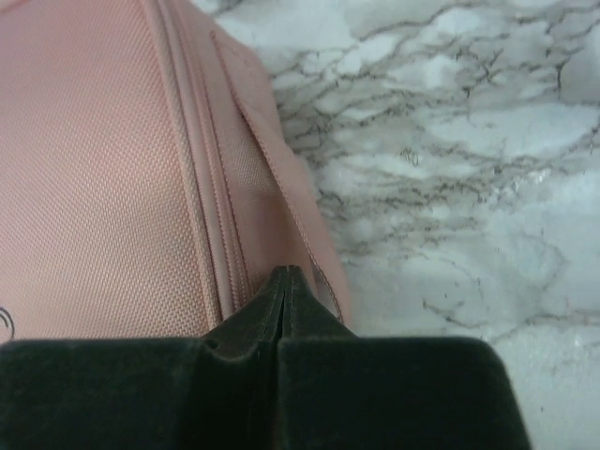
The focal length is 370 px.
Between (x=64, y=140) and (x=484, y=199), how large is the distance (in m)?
0.19

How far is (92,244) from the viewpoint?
0.416 ft

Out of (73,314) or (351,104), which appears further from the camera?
(351,104)

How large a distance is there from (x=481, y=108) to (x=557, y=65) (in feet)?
0.12

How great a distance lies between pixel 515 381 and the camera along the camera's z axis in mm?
186

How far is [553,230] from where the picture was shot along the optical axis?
17.8 cm

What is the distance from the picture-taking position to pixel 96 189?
0.13 m

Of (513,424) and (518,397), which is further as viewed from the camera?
(518,397)

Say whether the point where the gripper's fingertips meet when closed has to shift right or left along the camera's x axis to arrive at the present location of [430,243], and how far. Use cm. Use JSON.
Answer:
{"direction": "right", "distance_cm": 7.4}

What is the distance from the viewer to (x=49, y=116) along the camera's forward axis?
0.13 meters

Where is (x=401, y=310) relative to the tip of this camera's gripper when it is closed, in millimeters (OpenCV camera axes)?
(60, 26, 52)

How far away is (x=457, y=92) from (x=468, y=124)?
0.69 inches

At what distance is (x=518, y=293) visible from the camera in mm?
184

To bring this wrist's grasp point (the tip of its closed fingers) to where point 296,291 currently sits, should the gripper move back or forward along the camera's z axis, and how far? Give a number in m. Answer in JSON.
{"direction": "back", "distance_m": 0.037}

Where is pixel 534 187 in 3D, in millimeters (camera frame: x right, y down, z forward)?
(115, -19, 180)

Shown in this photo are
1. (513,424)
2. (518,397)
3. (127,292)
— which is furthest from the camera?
(518,397)

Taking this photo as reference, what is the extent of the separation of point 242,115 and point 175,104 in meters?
0.03

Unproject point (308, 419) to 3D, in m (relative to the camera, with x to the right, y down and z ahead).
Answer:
(0.001, 0.016, 0.030)

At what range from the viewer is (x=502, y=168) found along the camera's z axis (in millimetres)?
184

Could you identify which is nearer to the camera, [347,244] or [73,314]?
[73,314]

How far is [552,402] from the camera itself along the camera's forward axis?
0.597 feet

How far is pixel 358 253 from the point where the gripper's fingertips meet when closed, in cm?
6.8

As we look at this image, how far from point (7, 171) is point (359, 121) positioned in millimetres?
161

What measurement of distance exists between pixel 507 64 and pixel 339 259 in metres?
0.13

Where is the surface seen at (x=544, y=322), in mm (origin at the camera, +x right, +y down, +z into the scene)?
(121, 47, 182)

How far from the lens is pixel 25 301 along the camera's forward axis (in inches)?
5.28

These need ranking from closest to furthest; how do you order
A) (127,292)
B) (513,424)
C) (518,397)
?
(513,424), (127,292), (518,397)
